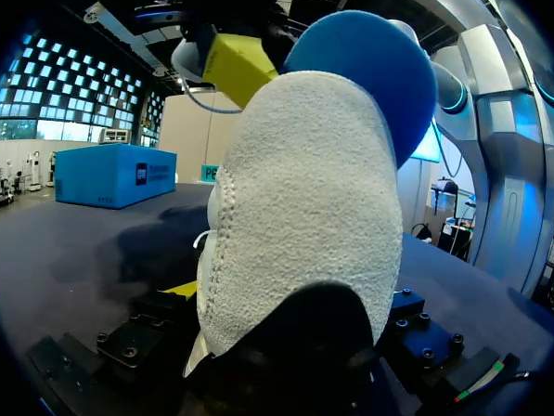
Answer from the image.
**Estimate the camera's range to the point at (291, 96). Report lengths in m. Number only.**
0.064

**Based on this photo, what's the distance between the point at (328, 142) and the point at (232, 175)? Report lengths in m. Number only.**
0.035

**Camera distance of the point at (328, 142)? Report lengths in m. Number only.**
0.062

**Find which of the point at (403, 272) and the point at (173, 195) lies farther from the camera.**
point at (173, 195)

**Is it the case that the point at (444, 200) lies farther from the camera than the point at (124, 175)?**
yes

